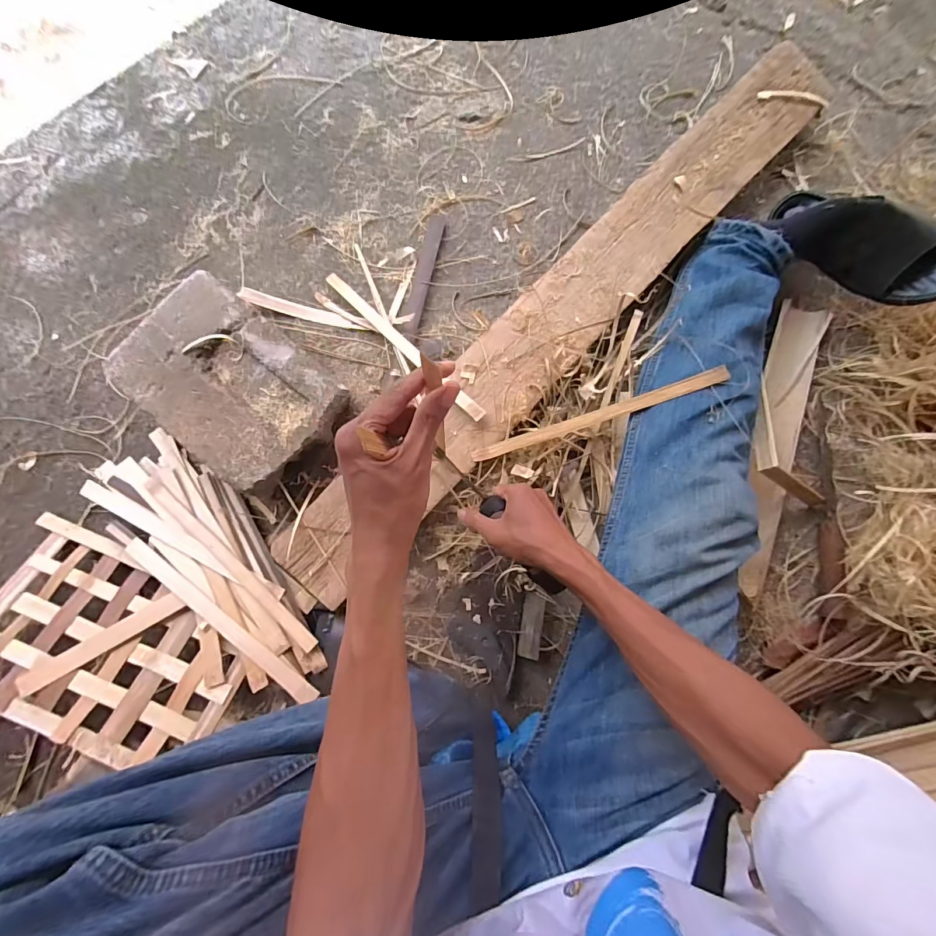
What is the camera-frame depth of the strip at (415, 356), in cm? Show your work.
Opposite edges: (326, 276), (483, 418)
Actual size across the line of sight ≈ 31.6 cm
Size in pixels = √((483 - 326)² + (418 - 276)²) = 212 px
Focal length ≈ 430 px
Depth = focal length × actual size / size in pixels = 430 × 31.6 / 212 = 64.1 cm
